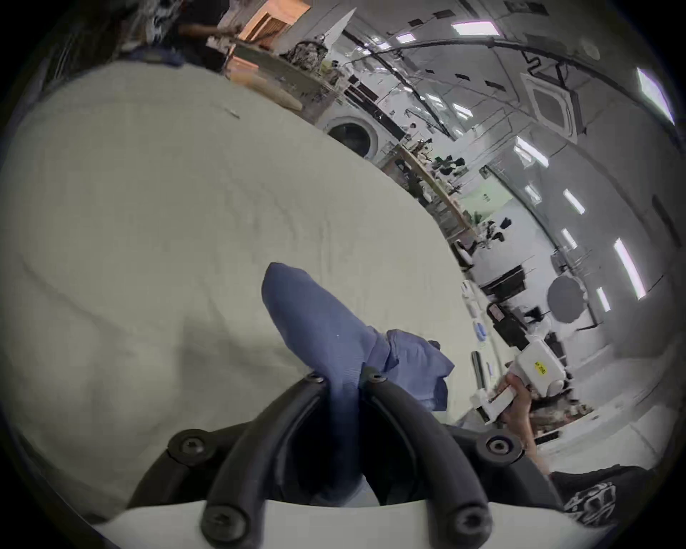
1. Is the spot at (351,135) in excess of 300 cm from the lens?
No
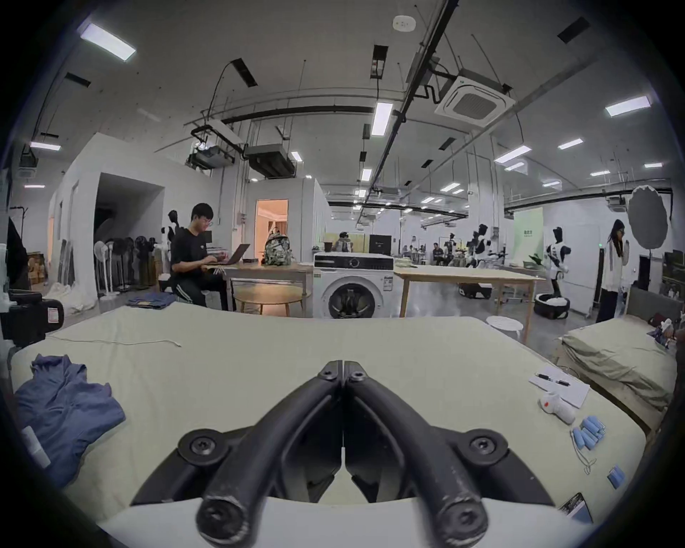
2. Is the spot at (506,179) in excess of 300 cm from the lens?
Yes
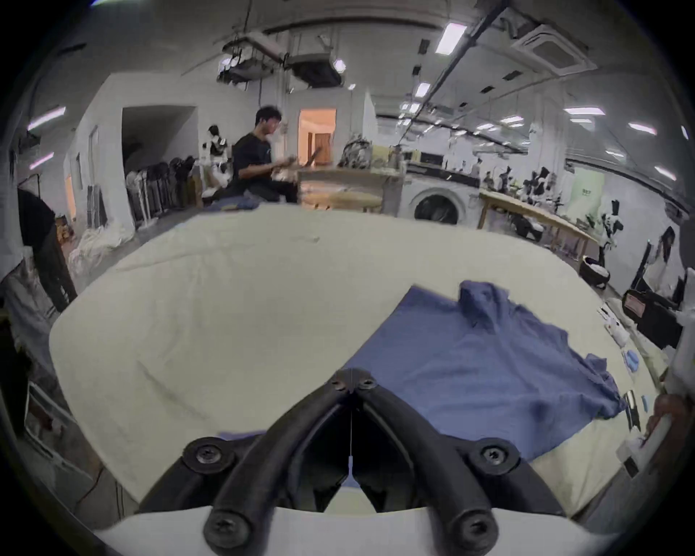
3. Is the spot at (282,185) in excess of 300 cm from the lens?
No
